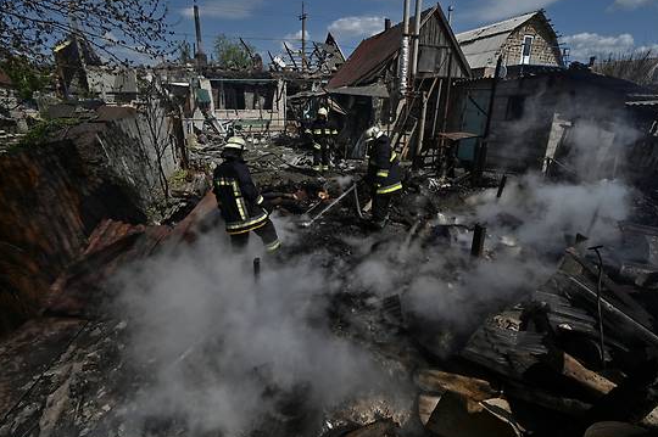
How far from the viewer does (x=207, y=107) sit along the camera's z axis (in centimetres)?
2031

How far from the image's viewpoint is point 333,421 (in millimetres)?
2693

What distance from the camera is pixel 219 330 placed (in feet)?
11.5

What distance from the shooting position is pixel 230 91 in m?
20.8

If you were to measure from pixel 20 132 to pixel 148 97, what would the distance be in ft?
9.64

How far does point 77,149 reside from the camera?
4.45 meters

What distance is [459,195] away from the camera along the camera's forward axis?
841 cm

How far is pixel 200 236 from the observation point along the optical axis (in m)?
5.06

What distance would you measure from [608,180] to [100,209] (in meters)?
12.3

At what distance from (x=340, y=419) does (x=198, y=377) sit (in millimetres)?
1246

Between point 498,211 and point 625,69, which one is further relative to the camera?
point 625,69

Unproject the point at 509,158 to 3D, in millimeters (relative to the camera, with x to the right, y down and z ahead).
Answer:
(6266, -2081, 11701)

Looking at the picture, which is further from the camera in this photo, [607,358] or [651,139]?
[651,139]

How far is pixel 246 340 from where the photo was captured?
11.1ft

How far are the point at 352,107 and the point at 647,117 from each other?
32.0 feet

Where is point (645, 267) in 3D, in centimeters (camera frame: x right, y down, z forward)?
(422, 64, 453)

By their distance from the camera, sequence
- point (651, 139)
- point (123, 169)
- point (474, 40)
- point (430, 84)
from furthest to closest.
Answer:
point (474, 40), point (430, 84), point (651, 139), point (123, 169)

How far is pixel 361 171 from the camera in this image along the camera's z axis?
1071cm

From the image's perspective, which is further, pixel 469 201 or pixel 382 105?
pixel 382 105

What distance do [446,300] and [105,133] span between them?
17.8 ft

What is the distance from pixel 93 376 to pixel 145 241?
1865 mm

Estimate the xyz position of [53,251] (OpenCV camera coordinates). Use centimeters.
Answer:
(-300, 35, 376)

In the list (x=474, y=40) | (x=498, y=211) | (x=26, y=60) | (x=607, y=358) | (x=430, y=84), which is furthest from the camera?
(x=474, y=40)
